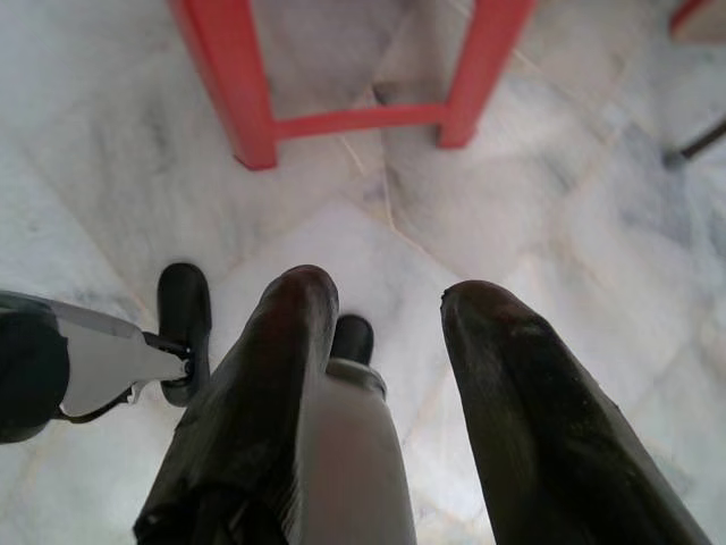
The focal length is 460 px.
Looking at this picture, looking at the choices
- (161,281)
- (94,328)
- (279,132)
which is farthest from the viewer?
(161,281)

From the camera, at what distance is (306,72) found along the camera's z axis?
2.109 feet

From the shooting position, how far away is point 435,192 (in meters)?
0.647

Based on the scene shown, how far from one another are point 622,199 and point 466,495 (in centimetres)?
48.0

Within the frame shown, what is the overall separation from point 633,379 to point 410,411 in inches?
13.02

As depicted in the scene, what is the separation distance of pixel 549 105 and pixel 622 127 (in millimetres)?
112

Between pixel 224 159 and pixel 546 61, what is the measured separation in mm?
481

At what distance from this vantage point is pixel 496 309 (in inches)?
3.09

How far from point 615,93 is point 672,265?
10.33 inches

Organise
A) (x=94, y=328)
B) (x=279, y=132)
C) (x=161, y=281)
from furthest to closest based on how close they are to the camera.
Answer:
(x=161, y=281) > (x=279, y=132) > (x=94, y=328)

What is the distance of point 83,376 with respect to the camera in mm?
350

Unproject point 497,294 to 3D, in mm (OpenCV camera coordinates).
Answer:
(26, 5, 88)

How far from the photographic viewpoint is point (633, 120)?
0.656m

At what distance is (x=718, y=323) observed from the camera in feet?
2.173

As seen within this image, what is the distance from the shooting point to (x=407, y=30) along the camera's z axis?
64.9 cm

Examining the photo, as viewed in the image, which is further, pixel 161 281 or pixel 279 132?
pixel 161 281

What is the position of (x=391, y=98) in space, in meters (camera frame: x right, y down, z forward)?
(0.044, -0.241, 0.648)

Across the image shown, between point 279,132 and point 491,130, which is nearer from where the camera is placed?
point 279,132

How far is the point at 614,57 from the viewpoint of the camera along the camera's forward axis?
65.3 centimetres

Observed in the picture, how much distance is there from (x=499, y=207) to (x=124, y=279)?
54.1 cm

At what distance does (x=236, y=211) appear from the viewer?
641 mm

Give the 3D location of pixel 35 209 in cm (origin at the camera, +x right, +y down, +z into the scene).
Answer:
(-45.8, -8.1, 64.0)
